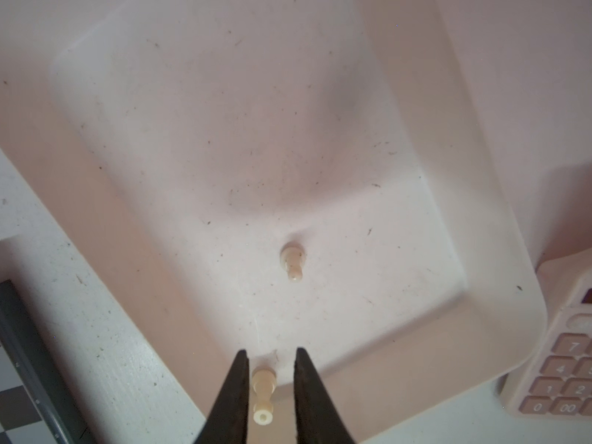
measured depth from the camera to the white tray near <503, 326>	161 mm
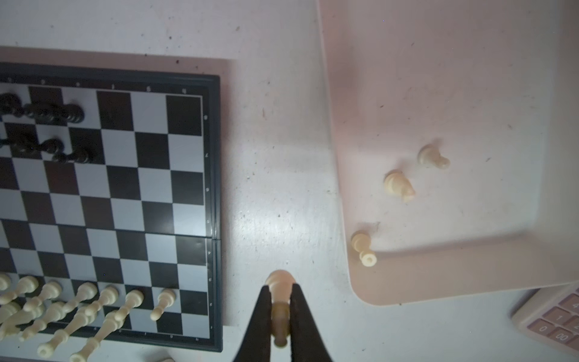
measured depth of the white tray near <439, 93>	160 mm
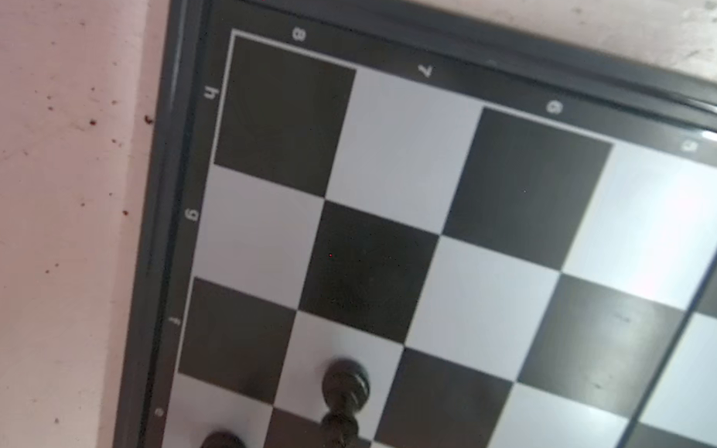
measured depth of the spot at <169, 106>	113 mm
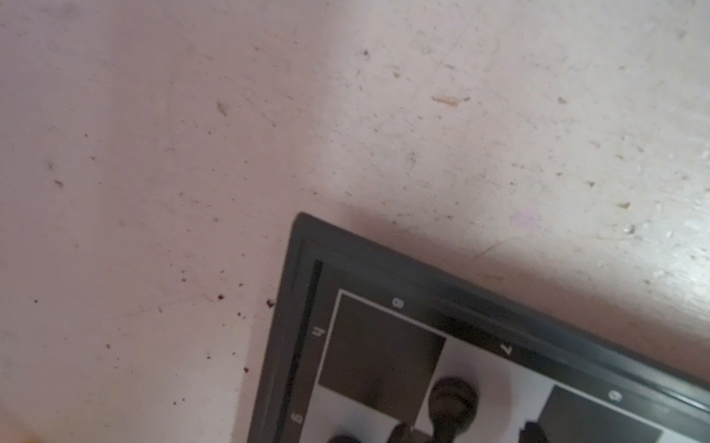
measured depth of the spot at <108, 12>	134 mm
